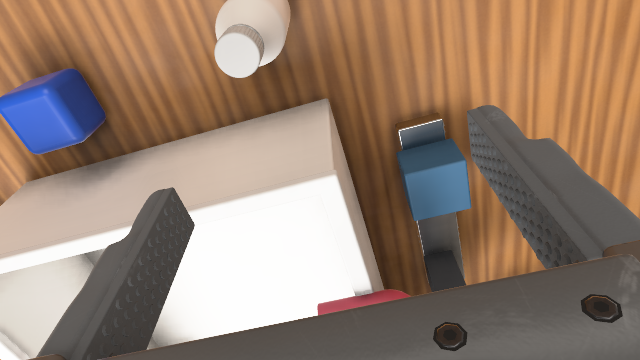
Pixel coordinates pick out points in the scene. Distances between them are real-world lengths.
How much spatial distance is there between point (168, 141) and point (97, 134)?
0.062 metres

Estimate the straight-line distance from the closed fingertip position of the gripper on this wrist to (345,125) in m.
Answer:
0.215

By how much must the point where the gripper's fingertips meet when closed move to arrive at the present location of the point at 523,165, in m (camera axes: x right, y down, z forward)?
(0.054, -0.001, -0.047)

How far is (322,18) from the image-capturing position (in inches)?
12.39

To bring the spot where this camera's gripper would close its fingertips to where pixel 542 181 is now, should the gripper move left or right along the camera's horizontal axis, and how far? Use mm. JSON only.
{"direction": "right", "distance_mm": 54}

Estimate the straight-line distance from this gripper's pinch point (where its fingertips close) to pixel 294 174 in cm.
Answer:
10.3

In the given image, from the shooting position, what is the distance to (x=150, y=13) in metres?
0.311

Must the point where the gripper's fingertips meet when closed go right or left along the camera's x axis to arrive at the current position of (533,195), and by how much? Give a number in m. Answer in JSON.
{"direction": "right", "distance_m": 0.052}

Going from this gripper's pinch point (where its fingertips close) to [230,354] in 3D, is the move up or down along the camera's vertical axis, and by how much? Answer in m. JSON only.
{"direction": "down", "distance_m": 0.032}

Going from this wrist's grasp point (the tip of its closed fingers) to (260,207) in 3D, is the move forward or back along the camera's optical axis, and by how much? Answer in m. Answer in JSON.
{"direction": "forward", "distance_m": 0.095}

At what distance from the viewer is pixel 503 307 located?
0.199 ft

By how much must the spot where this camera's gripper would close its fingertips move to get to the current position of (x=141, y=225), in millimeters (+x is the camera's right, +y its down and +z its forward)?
(-60, 18, -17)

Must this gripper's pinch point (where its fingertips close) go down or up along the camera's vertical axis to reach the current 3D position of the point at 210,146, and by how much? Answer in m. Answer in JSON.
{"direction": "up", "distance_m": 0.024}

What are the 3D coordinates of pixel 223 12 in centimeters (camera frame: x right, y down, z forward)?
(-5.7, -9.9, 24.1)

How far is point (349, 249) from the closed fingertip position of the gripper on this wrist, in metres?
0.126

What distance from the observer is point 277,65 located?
334mm

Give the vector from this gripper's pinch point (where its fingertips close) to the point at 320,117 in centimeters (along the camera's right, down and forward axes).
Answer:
(0.0, -4.6, 16.3)

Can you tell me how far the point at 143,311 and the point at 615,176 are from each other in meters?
0.439

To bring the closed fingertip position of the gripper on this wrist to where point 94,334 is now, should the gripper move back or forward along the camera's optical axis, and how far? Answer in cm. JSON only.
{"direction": "back", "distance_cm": 5.4}

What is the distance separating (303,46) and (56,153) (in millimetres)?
248
